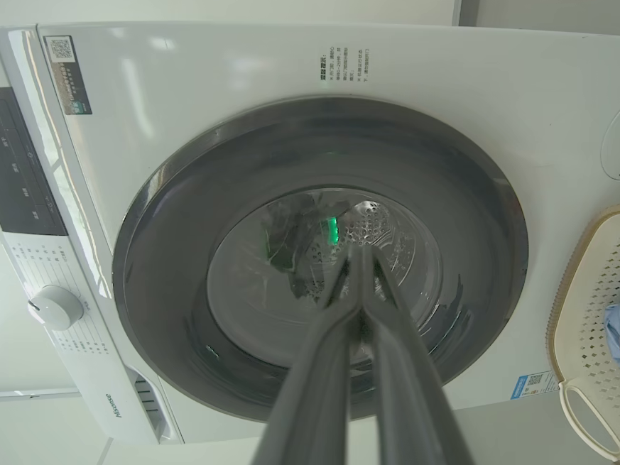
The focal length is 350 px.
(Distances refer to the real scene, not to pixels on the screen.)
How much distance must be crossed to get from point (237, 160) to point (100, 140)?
12.2cm

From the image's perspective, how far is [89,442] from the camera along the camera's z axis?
0.950 m

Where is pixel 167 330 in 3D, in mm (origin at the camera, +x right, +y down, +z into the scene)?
(-149, 103, 391)

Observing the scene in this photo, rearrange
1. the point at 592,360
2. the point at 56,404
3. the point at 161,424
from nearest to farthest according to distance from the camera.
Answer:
the point at 592,360 → the point at 161,424 → the point at 56,404

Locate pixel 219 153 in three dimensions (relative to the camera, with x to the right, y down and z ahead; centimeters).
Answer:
(-7.7, -6.8, 30.8)

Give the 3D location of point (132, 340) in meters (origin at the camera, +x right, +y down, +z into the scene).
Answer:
(-0.185, 0.113, 0.390)

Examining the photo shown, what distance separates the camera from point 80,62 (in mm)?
292

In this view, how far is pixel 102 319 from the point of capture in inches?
16.80

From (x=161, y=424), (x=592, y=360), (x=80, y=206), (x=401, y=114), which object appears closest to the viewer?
(x=401, y=114)

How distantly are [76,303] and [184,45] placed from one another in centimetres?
30.2

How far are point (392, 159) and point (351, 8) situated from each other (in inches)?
25.18

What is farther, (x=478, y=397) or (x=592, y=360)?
(x=478, y=397)

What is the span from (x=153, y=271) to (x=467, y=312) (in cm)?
35.4

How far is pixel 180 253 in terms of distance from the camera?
358 mm

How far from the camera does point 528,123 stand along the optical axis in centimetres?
33.7

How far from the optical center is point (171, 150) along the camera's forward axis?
1.088ft

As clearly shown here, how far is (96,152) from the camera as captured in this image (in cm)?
32.9

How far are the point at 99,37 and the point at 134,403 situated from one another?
0.451 m

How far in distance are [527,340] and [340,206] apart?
363mm

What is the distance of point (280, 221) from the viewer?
0.397m

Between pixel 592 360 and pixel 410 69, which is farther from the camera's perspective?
pixel 592 360

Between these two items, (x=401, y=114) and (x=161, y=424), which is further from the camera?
(x=161, y=424)

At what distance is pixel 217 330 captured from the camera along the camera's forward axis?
1.397 ft
